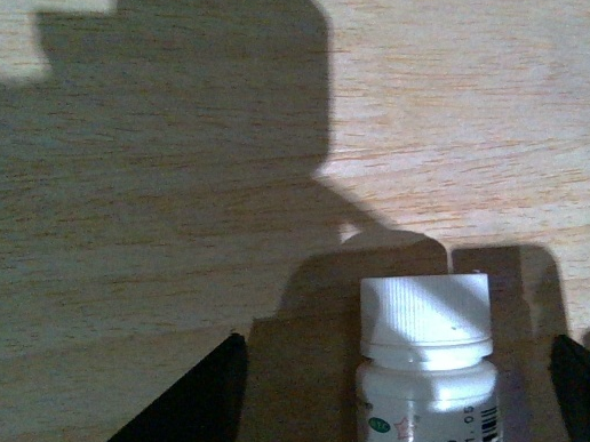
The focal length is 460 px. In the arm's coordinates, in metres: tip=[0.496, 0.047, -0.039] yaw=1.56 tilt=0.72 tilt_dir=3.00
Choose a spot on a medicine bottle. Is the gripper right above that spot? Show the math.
Medicine bottle: pixel (428, 418)
Going straight down, the gripper lands at: (396, 352)
Error right in the image ≈ 0.002 m
Error up in the image ≈ -0.011 m
Image right, in the arm's axes = (cos(yaw), sin(yaw)) = (cos(1.56), sin(1.56)) = (0.011, 1.000)
Image up, in the arm's axes = (-sin(yaw), cos(yaw)) = (-1.000, 0.011)
Move = error right × image right + error up × image up = 0.002 × (0.011, 1.000) + (-0.011) × (-1.000, 0.011) = (0.011, 0.002) m
New position = tip + move = (0.496, 0.047) + (0.011, 0.002) = (0.507, 0.049) m
Length of the move = √(0.011² + 0.002²) = 0.011 m
Lined up (within 0.02 m)? 0.011 < 0.02, so yes
